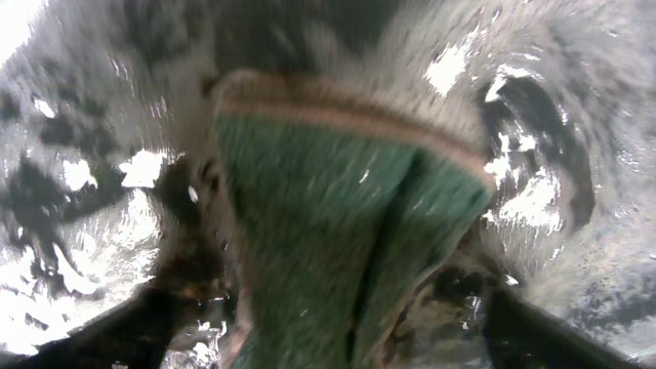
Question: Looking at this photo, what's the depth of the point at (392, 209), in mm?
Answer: 80 millimetres from the camera.

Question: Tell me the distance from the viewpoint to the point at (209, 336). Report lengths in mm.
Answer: It's 93 millimetres away.

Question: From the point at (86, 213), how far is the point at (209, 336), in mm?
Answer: Looks like 46 millimetres.

